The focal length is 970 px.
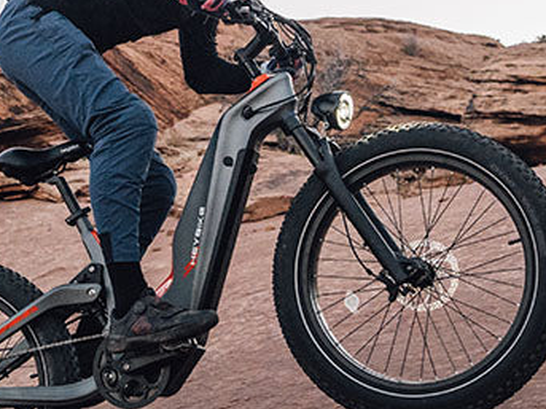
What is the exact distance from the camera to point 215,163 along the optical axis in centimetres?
397

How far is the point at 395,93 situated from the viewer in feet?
57.3

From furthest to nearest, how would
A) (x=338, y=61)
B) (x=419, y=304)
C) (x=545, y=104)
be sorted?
(x=338, y=61) > (x=545, y=104) > (x=419, y=304)

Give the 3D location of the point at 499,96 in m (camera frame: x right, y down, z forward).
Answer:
(3.65, -1.74, 15.24)

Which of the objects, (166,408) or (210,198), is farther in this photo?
(166,408)

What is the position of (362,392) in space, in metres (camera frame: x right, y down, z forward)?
(0.33, 0.68, 3.60)

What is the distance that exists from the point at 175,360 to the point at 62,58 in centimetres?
135

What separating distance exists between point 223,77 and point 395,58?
18858 millimetres

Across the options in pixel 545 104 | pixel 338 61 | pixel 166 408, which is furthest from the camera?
pixel 338 61

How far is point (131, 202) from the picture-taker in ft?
13.2

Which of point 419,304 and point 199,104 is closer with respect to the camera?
point 419,304

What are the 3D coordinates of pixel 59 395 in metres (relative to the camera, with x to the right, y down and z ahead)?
(-0.85, 0.76, 4.10)

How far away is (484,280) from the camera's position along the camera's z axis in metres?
5.39

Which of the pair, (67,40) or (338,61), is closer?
(67,40)

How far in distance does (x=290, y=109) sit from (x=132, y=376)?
3.98ft

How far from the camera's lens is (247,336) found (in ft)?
19.2

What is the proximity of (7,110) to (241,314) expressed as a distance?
12425 mm

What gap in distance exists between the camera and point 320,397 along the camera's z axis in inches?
173

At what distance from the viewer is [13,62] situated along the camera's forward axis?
4282mm

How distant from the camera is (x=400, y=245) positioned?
12.0ft

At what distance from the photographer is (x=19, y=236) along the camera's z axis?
13.5 metres

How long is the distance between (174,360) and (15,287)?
83cm

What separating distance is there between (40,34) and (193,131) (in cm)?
1427
